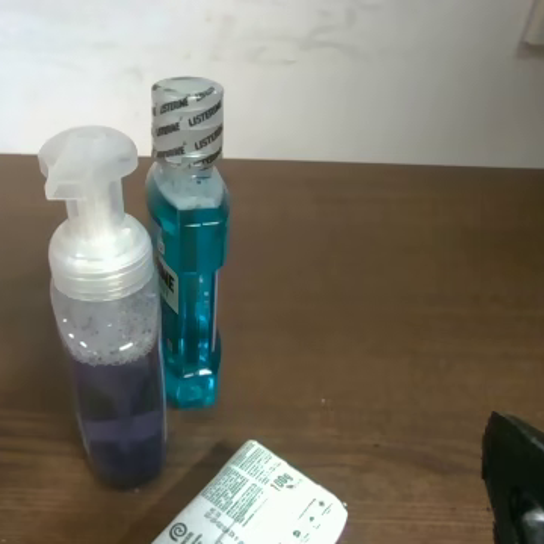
Does the foam pump bottle near (102, 333) lie closer than 20 cm to the tips of the claw? Write 1 for yes and 0 for no.

1

Give the along-axis distance from the fingertip plane to the teal mouthwash bottle near (189, 259).

13.3 cm along the approach axis.

In your own frame, how far and which ways do you need to move to touch the white packet?

Move the gripper 2.2 cm to the right, 10.5 cm down and 7.8 cm forward.

Could you work out how far sideways the hand has to go to line up with the teal mouthwash bottle near (189, 259)?

My estimate is 1.0 cm to the left.

